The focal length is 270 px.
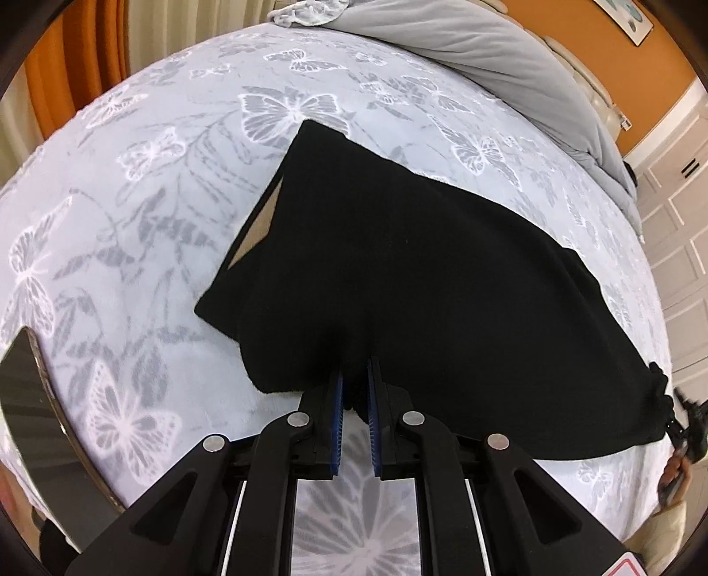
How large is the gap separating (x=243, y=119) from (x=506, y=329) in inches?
12.32

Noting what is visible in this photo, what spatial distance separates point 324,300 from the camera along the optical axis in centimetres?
14.9

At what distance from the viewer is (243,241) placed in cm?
16.7

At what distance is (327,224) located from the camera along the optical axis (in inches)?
6.55

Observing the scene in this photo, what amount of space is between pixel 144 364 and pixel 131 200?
132 millimetres

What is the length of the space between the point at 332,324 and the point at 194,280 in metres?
0.093

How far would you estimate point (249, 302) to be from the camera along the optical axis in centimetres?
14.2

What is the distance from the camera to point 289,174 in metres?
0.176

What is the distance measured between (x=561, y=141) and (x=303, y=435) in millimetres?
1084

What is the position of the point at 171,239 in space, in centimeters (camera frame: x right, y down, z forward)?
(-12.7, -4.1, 15.6)

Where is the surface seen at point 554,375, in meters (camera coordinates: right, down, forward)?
(0.182, 0.070, 0.196)

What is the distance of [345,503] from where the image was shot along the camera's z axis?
0.129 metres

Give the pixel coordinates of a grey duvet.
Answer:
(509, 58)

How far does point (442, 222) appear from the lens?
0.194 meters

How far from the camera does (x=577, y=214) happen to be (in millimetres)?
413

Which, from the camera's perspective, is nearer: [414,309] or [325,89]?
[414,309]

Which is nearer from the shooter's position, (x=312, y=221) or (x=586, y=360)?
(x=312, y=221)

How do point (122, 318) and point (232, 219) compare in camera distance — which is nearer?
point (122, 318)
